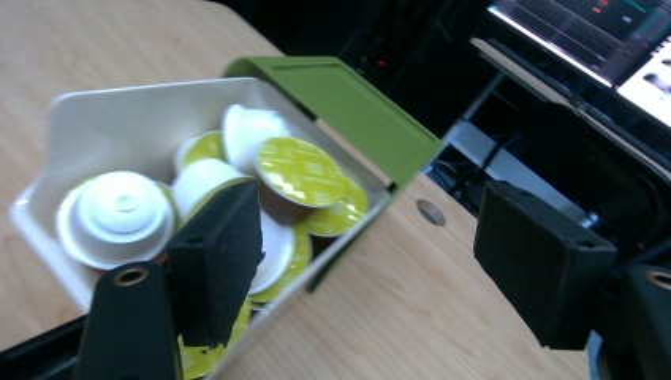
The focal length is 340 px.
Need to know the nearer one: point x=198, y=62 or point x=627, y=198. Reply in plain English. Point x=198, y=62 sits closer.
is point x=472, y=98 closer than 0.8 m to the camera no
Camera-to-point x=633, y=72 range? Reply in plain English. Around 1.43 m.
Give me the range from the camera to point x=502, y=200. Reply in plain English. The depth is 0.09 m.
